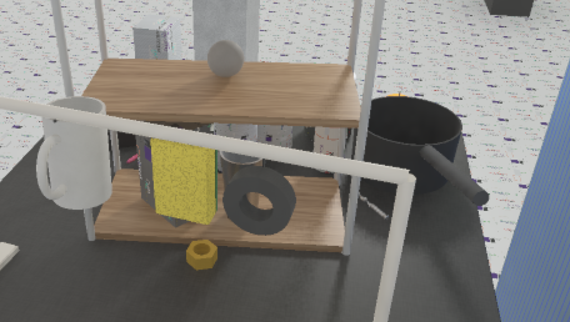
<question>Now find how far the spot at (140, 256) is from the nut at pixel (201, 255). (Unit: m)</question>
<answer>0.09</answer>
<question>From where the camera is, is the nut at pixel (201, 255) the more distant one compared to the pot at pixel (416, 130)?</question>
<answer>no</answer>
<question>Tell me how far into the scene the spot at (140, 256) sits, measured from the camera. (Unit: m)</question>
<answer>0.85</answer>
